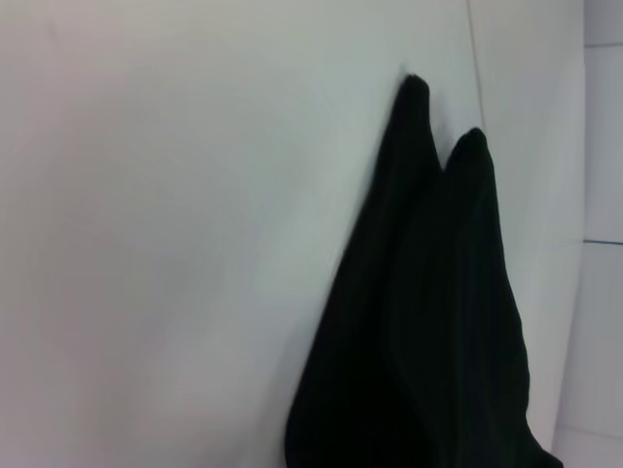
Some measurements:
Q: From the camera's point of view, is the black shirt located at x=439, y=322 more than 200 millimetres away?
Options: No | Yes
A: Yes
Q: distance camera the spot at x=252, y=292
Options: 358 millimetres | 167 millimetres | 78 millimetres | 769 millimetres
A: 167 millimetres
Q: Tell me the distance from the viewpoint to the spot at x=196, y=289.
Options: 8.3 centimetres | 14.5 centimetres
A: 14.5 centimetres
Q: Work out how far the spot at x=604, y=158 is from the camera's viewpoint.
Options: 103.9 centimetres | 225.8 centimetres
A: 103.9 centimetres
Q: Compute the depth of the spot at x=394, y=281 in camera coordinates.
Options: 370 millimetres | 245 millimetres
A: 245 millimetres
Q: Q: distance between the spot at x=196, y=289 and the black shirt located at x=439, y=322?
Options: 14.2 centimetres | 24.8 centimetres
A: 14.2 centimetres
